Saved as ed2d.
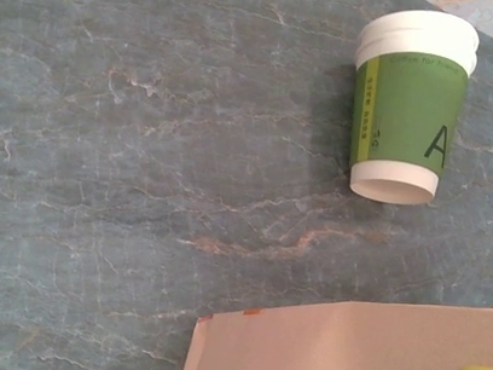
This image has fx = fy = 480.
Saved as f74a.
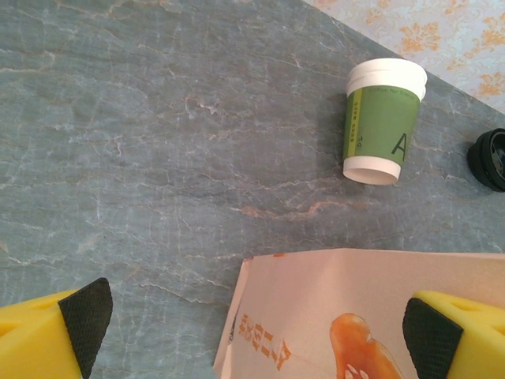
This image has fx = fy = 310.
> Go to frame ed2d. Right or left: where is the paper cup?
Right.
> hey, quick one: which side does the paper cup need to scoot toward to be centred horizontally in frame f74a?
Left.
